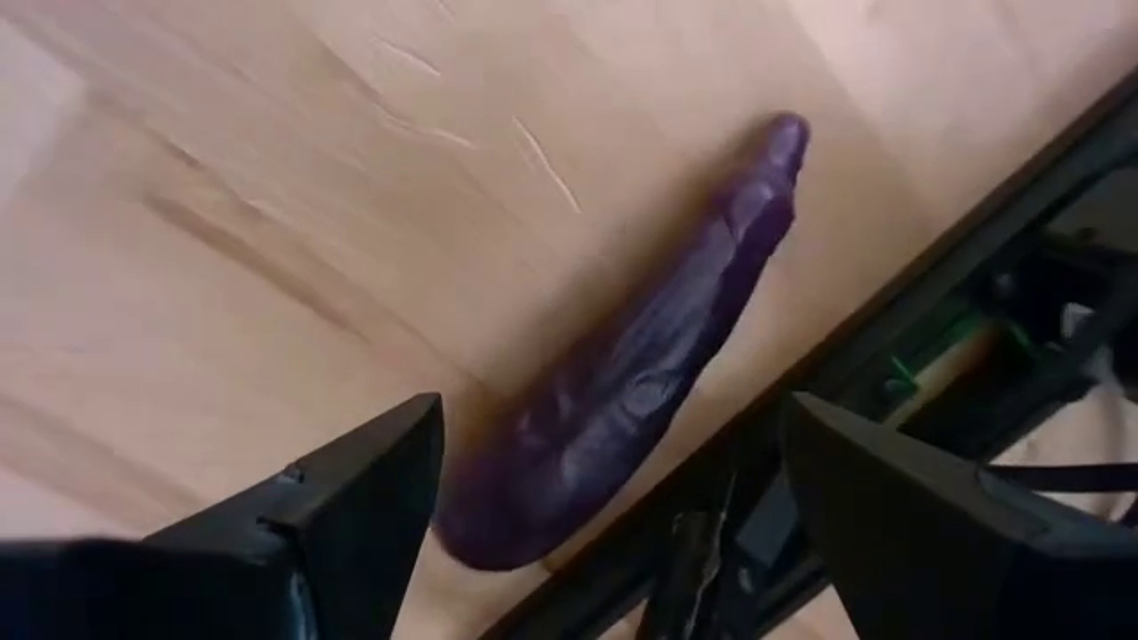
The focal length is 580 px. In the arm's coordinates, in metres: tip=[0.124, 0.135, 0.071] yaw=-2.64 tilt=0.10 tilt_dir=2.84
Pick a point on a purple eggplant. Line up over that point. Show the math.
Purple eggplant: at (559, 459)
Going straight down, the gripper lands at: (584, 267)
Offset right in the picture: about -0.010 m
Offset up in the picture: about -0.048 m
Picture right, in the arm's axes = (cos(yaw), sin(yaw)) = (cos(-2.64), sin(-2.64)) = (-0.877, -0.481)
Picture up, in the arm's axes = (-sin(yaw), cos(yaw)) = (0.481, -0.877)
Move = offset right * picture right + offset up * picture up = -0.010 * (-0.877, -0.481) + (-0.048) * (0.481, -0.877) = (-0.014, 0.047) m
Target = tip + move = (0.124, 0.135) + (-0.014, 0.047) = (0.110, 0.182) m
Distance to move = sqrt((-0.014)^2 + 0.047^2) = 0.049 m
Lined up already (within 0.02 m)? 0.049 >= 0.02, so no
